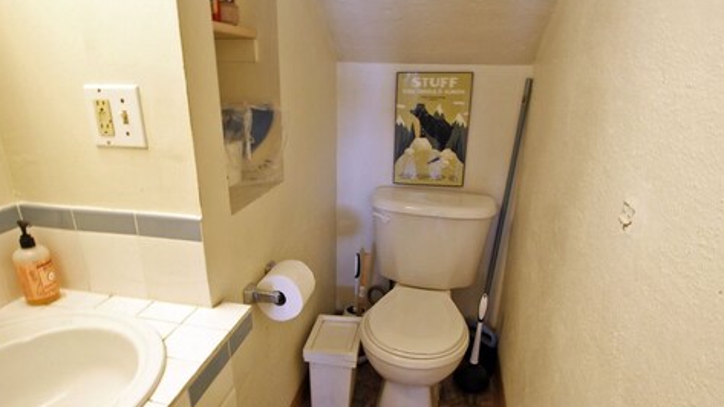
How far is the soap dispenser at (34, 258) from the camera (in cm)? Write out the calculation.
Edges: (22, 220), (45, 305)
True size ≈ 19.0 cm
Size in pixels = √((45 - 22)² + (305 - 220)²) = 88 px
Focal length ≈ 430 px
Depth = focal length × true size / size in pixels = 430 × 19.0 / 88 = 92.8 cm
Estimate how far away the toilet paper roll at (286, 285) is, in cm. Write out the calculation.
Edges: (286, 260), (286, 321)
True size ≈ 16.8 cm
Size in pixels = 321 - 260 = 61 px
Depth = focal length × true size / size in pixels = 430 × 16.8 / 61 = 118.4 cm
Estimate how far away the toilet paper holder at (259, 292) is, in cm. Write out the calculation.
Edges: (271, 261), (271, 304)
True size ≈ 11.4 cm
Size in pixels = 304 - 261 = 43 px
Depth = focal length × true size / size in pixels = 430 × 11.4 / 43 = 114.0 cm
